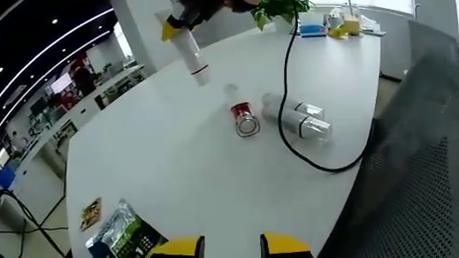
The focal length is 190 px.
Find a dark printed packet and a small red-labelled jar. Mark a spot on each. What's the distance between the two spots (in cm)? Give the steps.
Dark printed packet: at (122, 240), depth ≈ 21.6 cm
Small red-labelled jar: at (245, 118), depth ≈ 29.6 cm
Offset across the image ≈ 25.6 cm
Depth offset = 29.6 − 21.6 = 8.0 cm
Straight-line distance = √(offset across the image² + depth offset²) = √(25.6² + 8.0²) = 26.8 cm
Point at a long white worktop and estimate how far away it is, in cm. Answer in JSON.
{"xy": [187, 165], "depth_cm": 30.0}
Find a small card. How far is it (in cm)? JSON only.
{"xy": [91, 212], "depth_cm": 28.2}
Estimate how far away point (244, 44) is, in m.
0.931
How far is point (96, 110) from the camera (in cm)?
182.5
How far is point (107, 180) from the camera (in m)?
0.342
